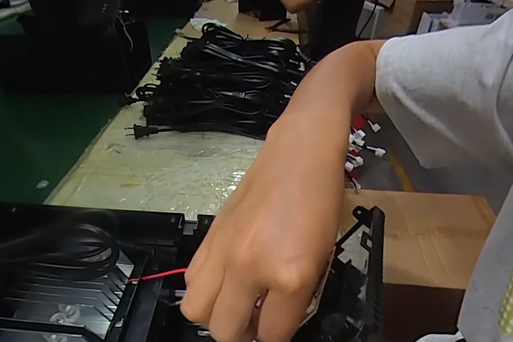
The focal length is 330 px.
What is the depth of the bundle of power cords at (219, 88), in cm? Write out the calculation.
Opposite edges: (125, 98), (290, 98)
True span ~ 31.6 cm
Span in pixels = 290 - 125 = 165 px
Distance from the camera = focal length * true span / span in pixels = 330 * 31.6 / 165 = 63.2 cm
